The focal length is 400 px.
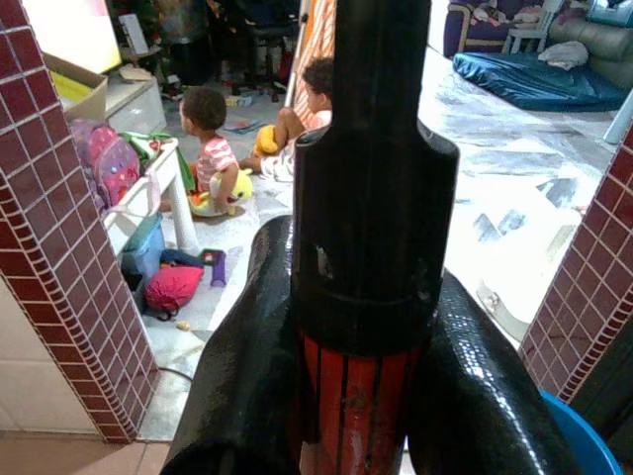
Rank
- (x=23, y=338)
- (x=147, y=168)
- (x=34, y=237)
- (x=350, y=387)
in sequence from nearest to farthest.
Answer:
(x=350, y=387) < (x=34, y=237) < (x=23, y=338) < (x=147, y=168)

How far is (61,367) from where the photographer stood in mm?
679

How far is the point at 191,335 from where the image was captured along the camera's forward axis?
104.8cm

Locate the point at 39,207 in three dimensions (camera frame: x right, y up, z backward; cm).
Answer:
(-37.3, 4.0, -53.4)

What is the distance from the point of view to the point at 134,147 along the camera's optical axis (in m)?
1.013

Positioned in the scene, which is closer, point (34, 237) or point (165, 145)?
point (34, 237)

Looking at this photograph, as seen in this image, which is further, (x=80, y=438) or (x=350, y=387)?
(x=80, y=438)

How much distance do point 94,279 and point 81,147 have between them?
308 mm

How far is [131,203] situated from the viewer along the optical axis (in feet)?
2.926

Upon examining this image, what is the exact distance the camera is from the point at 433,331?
0.205 ft

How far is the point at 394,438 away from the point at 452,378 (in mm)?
18

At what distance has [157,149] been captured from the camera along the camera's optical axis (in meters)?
1.057

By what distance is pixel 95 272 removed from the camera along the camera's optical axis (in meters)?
0.682

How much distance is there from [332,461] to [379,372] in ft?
0.081

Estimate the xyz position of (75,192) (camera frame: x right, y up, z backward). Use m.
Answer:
(-0.378, 0.069, -0.622)

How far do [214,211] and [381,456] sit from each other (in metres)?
1.462

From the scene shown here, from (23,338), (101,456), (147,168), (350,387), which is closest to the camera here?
(350,387)

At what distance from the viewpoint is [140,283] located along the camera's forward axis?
1.073 metres

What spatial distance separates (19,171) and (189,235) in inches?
29.57

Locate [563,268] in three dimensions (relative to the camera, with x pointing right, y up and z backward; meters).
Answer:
(0.456, -0.059, -0.748)

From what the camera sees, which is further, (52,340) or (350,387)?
(52,340)

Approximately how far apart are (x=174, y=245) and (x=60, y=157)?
74.7 cm

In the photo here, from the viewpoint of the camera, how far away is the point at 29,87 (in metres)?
0.519
